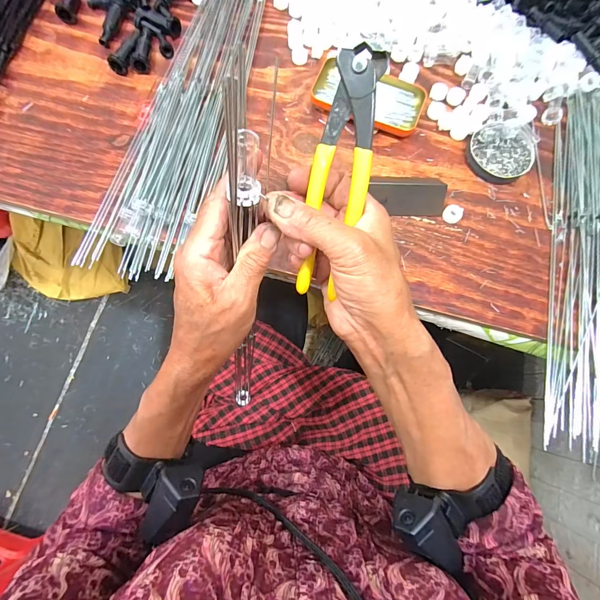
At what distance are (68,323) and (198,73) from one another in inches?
39.03

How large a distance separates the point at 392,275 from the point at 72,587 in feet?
0.95

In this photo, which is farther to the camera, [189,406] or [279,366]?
[279,366]

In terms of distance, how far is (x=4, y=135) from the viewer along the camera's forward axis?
439 mm

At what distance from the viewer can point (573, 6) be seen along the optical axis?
46.2 centimetres

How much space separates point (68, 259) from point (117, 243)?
2.750 ft

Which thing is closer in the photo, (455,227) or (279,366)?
(455,227)

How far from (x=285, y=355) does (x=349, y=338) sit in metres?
0.32

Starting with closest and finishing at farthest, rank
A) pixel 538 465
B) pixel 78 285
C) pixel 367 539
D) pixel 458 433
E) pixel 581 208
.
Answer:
pixel 458 433 → pixel 367 539 → pixel 581 208 → pixel 538 465 → pixel 78 285

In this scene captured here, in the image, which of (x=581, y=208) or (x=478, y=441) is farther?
(x=581, y=208)

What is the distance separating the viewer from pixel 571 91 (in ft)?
1.48

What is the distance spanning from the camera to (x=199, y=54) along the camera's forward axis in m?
0.46

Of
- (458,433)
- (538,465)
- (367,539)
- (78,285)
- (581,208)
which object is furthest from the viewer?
(78,285)

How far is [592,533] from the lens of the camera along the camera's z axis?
2.493 ft

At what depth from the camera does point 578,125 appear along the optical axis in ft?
1.46

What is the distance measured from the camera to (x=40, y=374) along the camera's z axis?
3.489ft

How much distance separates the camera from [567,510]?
835 millimetres

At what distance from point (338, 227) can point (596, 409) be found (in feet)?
1.27

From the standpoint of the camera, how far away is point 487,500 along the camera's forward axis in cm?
24.7

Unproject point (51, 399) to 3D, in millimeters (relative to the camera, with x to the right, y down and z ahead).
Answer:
(-778, 311, 1049)

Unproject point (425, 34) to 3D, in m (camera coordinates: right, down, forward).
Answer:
(0.176, -0.371, 0.469)

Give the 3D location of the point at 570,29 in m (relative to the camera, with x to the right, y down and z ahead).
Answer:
(0.371, -0.371, 0.458)

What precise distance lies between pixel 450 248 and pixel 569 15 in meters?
0.38
